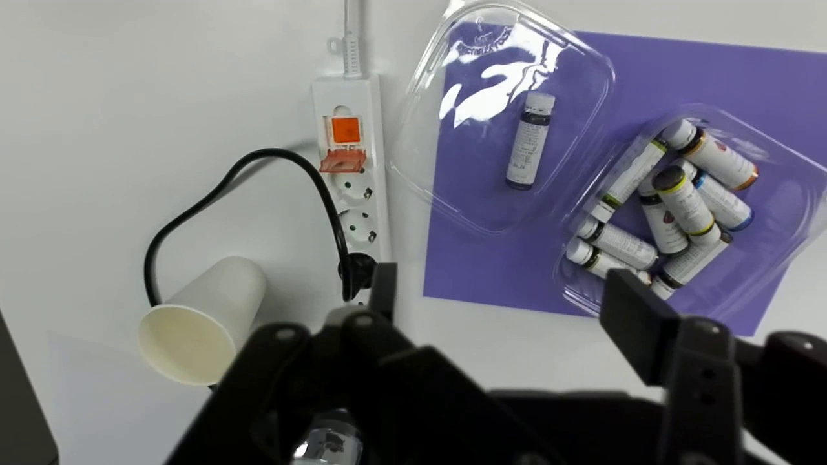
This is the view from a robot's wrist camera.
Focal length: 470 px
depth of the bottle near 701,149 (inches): 15
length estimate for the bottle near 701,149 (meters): 0.08
